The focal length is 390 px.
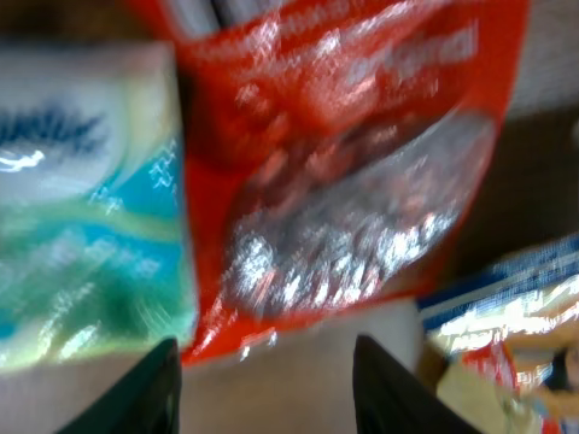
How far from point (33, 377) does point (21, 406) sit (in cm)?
2.1

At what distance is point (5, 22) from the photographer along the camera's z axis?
0.097 m

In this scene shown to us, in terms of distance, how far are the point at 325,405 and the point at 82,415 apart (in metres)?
0.196

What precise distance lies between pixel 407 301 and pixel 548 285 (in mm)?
73

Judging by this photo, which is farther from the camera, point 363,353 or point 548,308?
point 548,308

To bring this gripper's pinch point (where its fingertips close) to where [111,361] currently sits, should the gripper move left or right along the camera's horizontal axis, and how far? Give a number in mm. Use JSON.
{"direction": "left", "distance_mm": 73}

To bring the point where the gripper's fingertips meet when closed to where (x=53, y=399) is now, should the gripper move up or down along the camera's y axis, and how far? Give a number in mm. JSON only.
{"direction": "down", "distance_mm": 49}

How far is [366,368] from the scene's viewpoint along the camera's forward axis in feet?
0.272

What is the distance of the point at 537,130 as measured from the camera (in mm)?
161

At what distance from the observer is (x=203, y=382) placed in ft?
0.627

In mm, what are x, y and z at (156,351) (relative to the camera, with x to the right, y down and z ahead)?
(-28, 29, 82)

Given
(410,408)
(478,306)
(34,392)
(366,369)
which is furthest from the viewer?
(34,392)

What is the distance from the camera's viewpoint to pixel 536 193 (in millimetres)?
180

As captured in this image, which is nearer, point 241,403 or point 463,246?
point 463,246

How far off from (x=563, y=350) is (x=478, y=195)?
0.215 feet

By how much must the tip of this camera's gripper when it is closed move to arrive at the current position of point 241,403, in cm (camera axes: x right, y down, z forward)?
(-2.0, 6.6, 11.3)

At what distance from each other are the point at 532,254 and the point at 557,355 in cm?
3.9

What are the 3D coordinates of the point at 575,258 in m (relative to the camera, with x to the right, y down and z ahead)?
(0.095, 0.014, 0.133)

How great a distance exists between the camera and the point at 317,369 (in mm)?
208

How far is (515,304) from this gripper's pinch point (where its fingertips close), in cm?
9.1

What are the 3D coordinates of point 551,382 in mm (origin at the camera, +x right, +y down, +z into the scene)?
(94, 60, 144)

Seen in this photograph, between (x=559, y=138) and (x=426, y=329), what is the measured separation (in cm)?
10.1

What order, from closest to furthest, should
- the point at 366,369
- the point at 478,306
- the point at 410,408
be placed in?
the point at 410,408, the point at 366,369, the point at 478,306

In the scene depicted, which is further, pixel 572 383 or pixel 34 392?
pixel 34 392

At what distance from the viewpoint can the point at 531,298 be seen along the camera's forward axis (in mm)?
135

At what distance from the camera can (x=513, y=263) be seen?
0.444 feet

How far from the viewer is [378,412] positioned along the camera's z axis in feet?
0.251
